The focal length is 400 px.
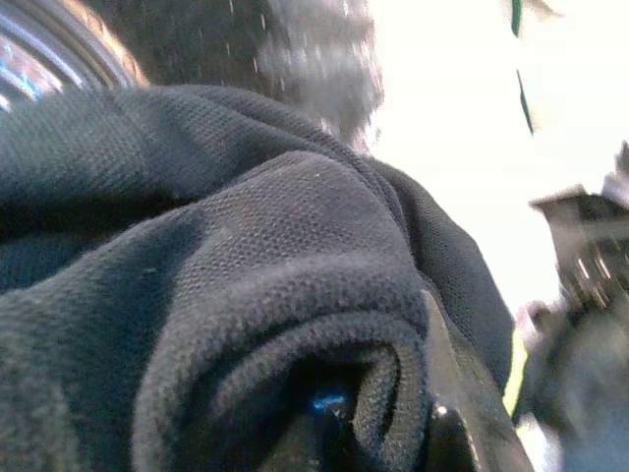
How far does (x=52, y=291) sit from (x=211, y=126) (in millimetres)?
36

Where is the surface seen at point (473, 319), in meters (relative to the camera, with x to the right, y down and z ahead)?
(0.036, 0.020, 0.094)

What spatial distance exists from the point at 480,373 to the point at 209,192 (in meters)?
0.05

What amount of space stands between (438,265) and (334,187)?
0.05 meters

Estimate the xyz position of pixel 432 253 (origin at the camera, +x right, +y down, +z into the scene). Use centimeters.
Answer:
(2.9, 0.5, 10.0)

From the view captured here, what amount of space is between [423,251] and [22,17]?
0.51 metres

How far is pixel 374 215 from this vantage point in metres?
0.06

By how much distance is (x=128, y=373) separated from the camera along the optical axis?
0.173ft

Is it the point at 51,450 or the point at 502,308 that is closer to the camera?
the point at 51,450

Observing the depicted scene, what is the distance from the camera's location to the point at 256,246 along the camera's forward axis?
0.183 ft

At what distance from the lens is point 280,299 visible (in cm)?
5.1

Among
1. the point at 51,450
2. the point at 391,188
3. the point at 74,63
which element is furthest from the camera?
the point at 74,63

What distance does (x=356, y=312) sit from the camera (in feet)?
0.18

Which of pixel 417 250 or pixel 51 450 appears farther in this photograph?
pixel 417 250

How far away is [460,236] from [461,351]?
4.2cm

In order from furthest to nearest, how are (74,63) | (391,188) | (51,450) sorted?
(74,63) → (391,188) → (51,450)

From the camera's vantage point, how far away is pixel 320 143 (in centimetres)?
8.4

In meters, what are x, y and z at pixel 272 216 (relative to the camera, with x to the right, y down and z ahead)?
(-0.007, -0.003, 0.057)

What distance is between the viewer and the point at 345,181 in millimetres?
64

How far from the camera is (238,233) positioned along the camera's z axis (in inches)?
2.24

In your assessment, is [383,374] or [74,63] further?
[74,63]

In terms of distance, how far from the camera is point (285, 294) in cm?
5.1
